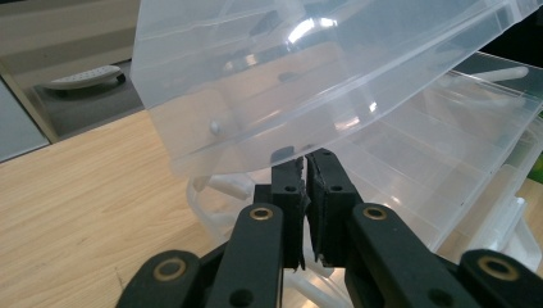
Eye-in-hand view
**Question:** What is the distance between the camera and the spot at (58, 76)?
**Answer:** about 1166 mm

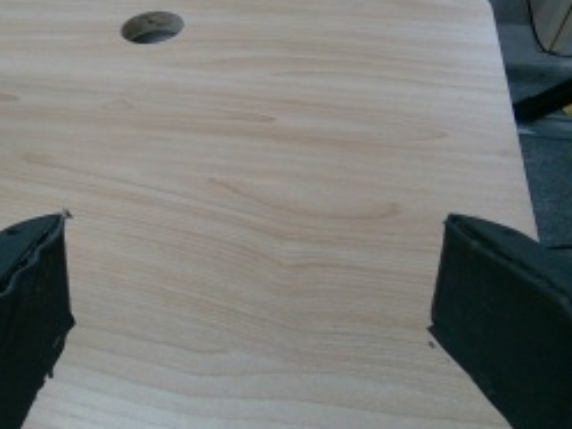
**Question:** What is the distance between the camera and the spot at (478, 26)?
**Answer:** about 380 mm

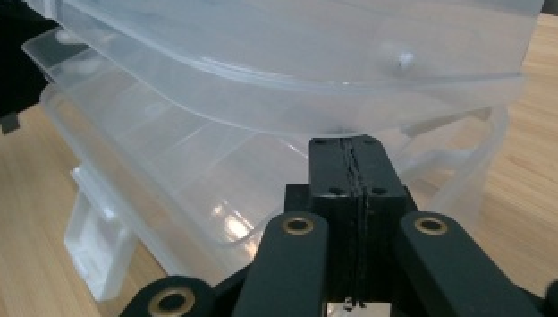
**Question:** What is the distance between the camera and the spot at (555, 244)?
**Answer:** about 241 mm

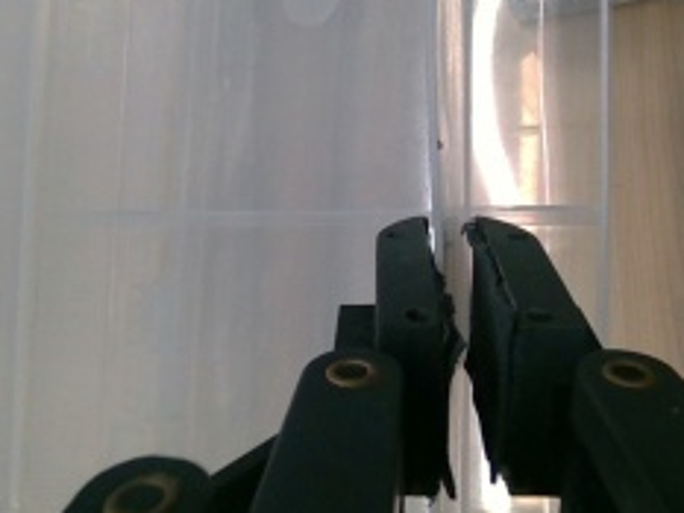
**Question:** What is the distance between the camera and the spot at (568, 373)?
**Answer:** about 80 mm

